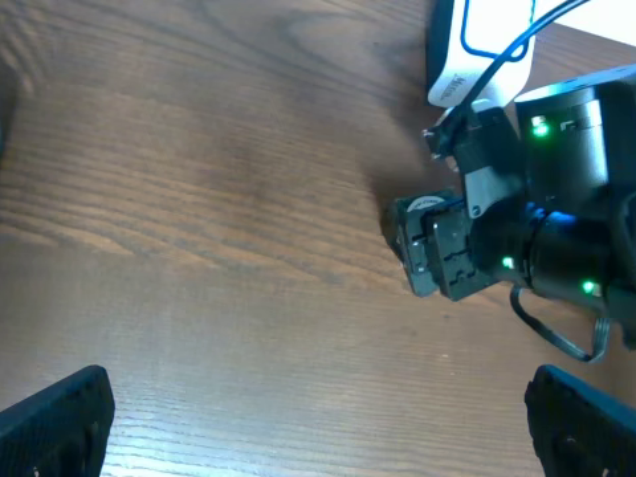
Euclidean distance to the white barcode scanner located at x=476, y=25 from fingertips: 0.41 meters.
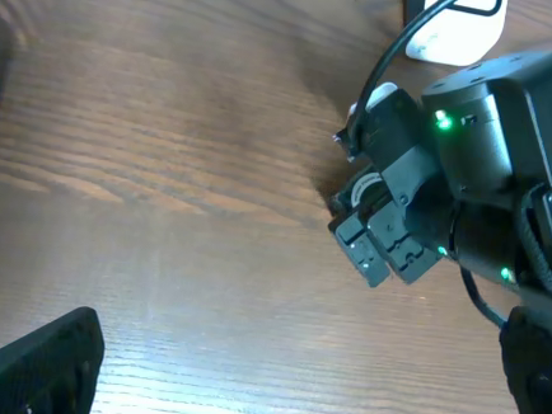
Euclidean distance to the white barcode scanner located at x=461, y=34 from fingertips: 0.41 meters.
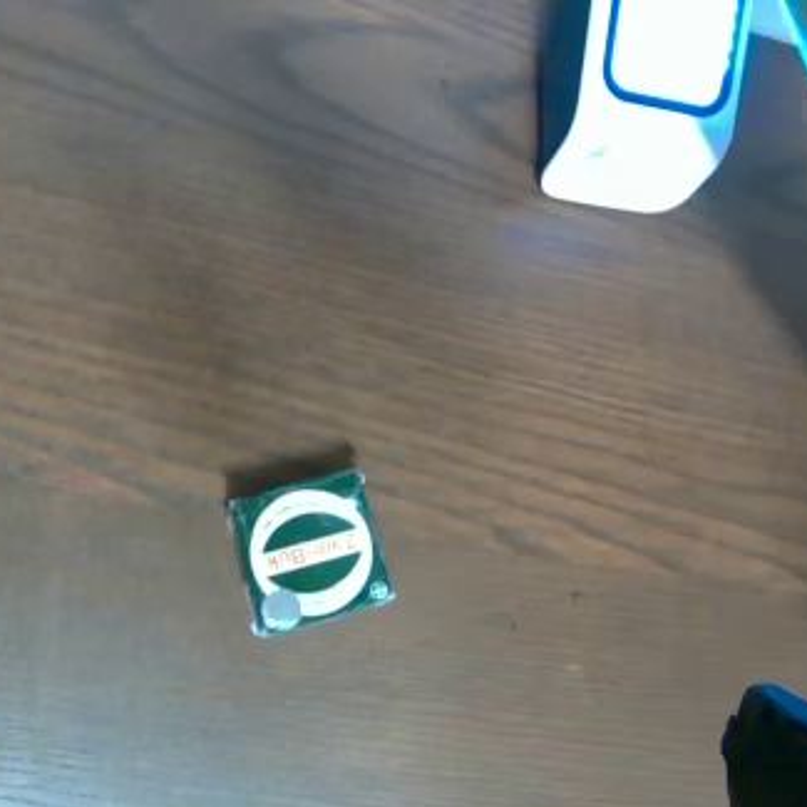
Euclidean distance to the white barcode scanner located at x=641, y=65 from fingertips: 0.41 meters.
